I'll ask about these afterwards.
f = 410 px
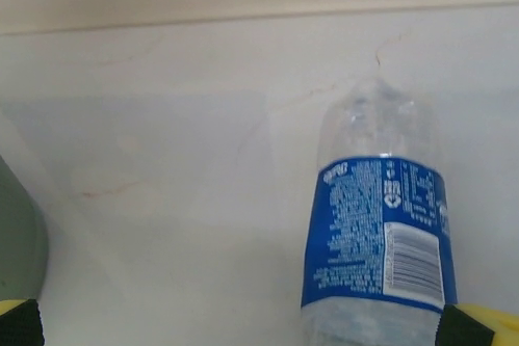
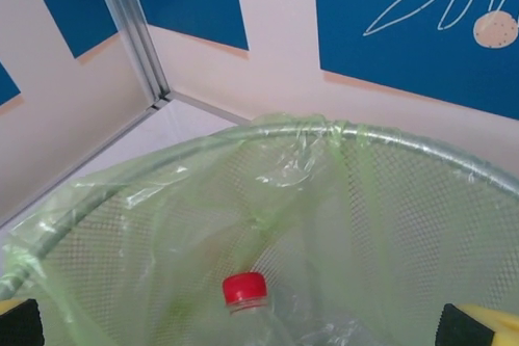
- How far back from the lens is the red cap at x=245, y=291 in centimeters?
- It's about 29.3 cm away.
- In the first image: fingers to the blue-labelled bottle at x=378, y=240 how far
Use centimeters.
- Roughly 10.0 cm.
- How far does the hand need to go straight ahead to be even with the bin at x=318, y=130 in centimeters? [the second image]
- Approximately 13.7 cm.
